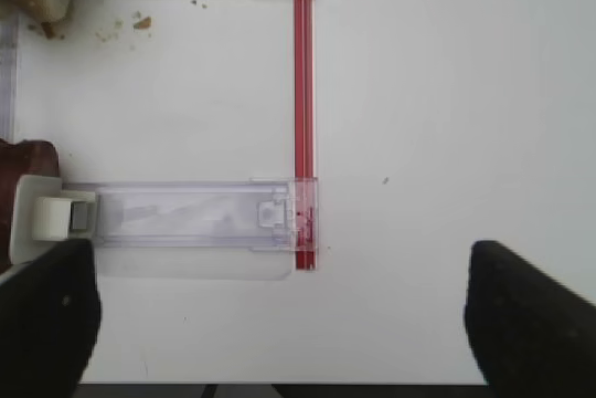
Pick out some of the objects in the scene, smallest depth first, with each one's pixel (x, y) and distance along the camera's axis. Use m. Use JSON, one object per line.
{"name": "white plastic pusher", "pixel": [45, 215], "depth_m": 0.247}
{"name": "clear plastic rail", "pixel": [270, 216], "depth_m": 0.290}

